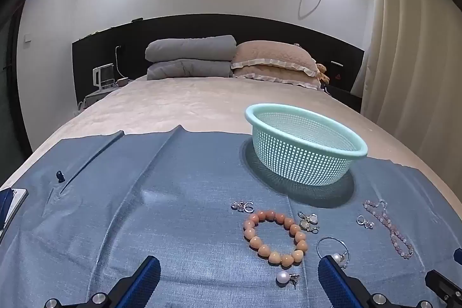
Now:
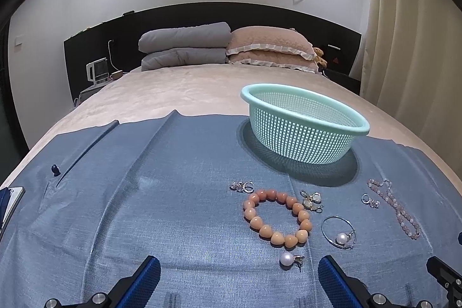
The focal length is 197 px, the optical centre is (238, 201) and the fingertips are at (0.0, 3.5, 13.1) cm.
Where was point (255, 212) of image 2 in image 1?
[254, 231]
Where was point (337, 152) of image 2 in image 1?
[335, 174]
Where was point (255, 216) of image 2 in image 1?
[254, 236]
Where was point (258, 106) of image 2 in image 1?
[261, 128]
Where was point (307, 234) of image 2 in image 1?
[303, 254]
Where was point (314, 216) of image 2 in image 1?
[311, 236]
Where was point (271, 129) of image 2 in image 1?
[273, 151]
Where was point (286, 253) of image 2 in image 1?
[283, 271]
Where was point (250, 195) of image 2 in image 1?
[250, 215]
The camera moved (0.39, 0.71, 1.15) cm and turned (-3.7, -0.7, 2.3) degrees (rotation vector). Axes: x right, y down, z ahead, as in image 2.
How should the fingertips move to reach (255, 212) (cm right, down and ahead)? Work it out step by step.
Same point in image 1: (254, 231)
Lens distortion: small
Corrected for the turn = (254, 231) rotated by (3.7, 0.7, -2.3) degrees = (257, 217)
Shift in y = 217 − 212 = 5 px, too small to triangulate
Depth by eye ≈ 19.0 cm
Right of the camera = (x − centre x) × depth ÷ focal length = (255 − 238) × 19.0 ÷ 197 = 1.6 cm
Down from the camera = (y − centre y) × depth ÷ focal length = (212 − 201) × 19.0 ÷ 197 = 1.1 cm
Offset = (right, down, depth) − fingertips = (1.6, 1.1, 19.0) − (0.0, 3.5, 13.1) = (1.6, -2.4, 5.9) cm
Would closing now pinch that exact spot? no
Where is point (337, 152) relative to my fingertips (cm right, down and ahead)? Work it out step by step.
Same point in image 1: (335, 174)
Lens distortion: too large to triangulate
Depth by eye ≈ 23.9 cm
Right of the camera ≈ 13.6 cm
Down from the camera ≈ -6.8 cm
Offset = (right, down, depth) − fingertips = (13.6, -6.8, 23.9) − (0.0, 3.5, 13.1) = (13.6, -10.3, 10.8) cm
Would closing now pinch that exact spot? no
